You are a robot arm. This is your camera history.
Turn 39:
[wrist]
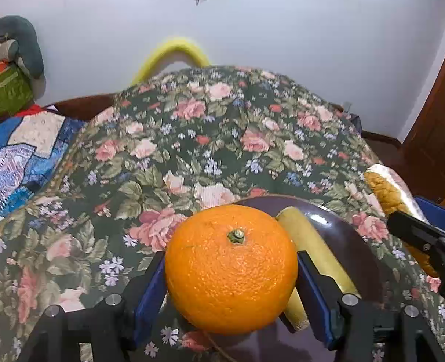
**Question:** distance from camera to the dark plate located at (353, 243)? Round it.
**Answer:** 21 centimeters

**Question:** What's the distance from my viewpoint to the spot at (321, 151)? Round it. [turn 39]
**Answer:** 38 centimeters

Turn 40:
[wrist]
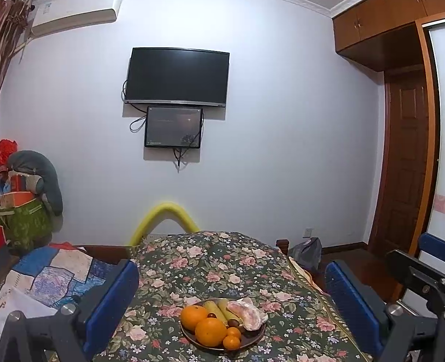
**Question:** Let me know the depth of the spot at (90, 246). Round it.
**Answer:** 98 centimeters

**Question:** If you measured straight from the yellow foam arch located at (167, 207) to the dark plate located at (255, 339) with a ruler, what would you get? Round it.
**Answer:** 135 centimeters

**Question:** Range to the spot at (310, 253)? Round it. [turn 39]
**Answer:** 18 centimeters

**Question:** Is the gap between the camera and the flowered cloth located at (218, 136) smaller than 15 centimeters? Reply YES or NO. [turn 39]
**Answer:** NO

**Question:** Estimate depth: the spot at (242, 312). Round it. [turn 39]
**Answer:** 8 centimeters

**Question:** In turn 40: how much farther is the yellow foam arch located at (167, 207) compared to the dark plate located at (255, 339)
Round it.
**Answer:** 126 centimeters

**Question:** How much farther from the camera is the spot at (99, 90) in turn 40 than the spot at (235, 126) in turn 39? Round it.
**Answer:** 104 centimeters

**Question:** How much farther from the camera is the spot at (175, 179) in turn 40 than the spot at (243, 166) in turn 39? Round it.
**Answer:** 132 centimeters

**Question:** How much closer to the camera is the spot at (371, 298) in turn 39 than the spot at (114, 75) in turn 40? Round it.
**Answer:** 127 centimeters

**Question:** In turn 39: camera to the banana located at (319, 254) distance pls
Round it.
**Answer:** 18 centimeters

